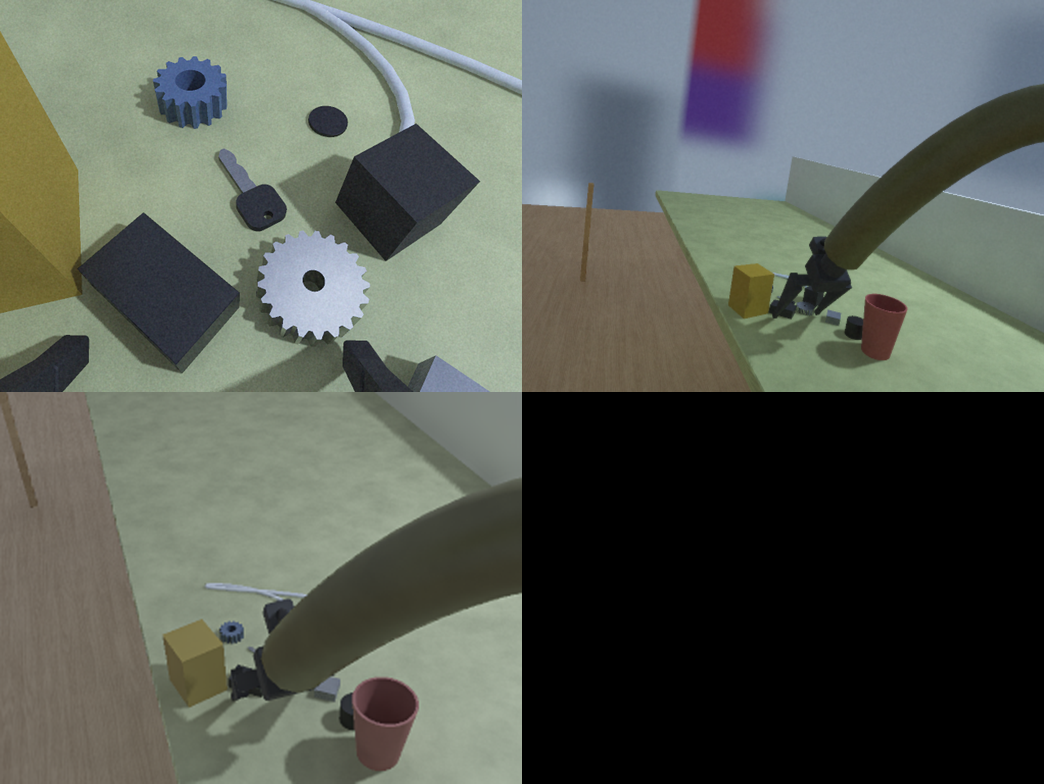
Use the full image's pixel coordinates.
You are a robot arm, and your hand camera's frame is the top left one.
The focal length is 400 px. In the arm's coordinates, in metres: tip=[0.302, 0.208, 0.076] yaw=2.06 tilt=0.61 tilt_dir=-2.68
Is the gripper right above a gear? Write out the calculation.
Gear: pixel (304, 304)
Going straight down, the gripper lands at: (217, 355)
Gap right in the picture: about 0.029 m
Gap up in the picture: about 0.015 m
Picture right, in the arm's axes = (cos(yaw), sin(yaw)) = (cos(2.06), sin(2.06)) = (-0.470, 0.883)
Picture up, in the arm's axes = (-sin(yaw), cos(yaw)) = (-0.883, -0.470)
Move = gap right * picture right + gap up * picture up = 0.029 * (-0.470, 0.883) + 0.015 * (-0.883, -0.470) = (-0.027, 0.019) m
Goal = tip + move = (0.302, 0.208) + (-0.027, 0.019) = (0.275, 0.227) m
Distance to move = sqrt((-0.027)^2 + 0.019^2) = 0.033 m
Lined up (within 0.02 m)? 0.033 >= 0.02, so no
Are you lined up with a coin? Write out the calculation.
Coin: pixel (328, 121)
Going straight down, the gripper lands at: (217, 355)
Gap right in the picture: about 0.046 m
Gap up in the picture: about 0.110 m
Picture right, in the arm's axes = (cos(yaw), sin(yaw)) = (cos(2.06), sin(2.06)) = (-0.470, 0.883)
Picture up, in the arm's axes = (-sin(yaw), cos(yaw)) = (-0.883, -0.470)
Move = gap right * picture right + gap up * picture up = 0.046 * (-0.470, 0.883) + 0.110 * (-0.883, -0.470) = (-0.119, -0.011) m
Goal = tip + move = (0.302, 0.208) + (-0.119, -0.011) = (0.183, 0.197) m
Distance to move = sqrt((-0.119)^2 + (-0.011)^2) = 0.120 m
Lined up (within 0.02 m)? 0.120 >= 0.02, so no
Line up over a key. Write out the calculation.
Key: pixel (253, 196)
Going straight down, the gripper lands at: (217, 355)
Gap right in the picture: about 0.010 m
Gap up in the picture: about 0.064 m
Picture right, in the arm's axes = (cos(yaw), sin(yaw)) = (cos(2.06), sin(2.06)) = (-0.470, 0.883)
Picture up, in the arm's axes = (-sin(yaw), cos(yaw)) = (-0.883, -0.470)
Move = gap right * picture right + gap up * picture up = 0.010 * (-0.470, 0.883) + 0.064 * (-0.883, -0.470) = (-0.061, -0.021) m
Goal = tip + move = (0.302, 0.208) + (-0.061, -0.021) = (0.241, 0.187) m
Distance to move = sqrt((-0.061)^2 + (-0.021)^2) = 0.065 m
Already lined up (within 0.02 m)? 0.065 >= 0.02, so no
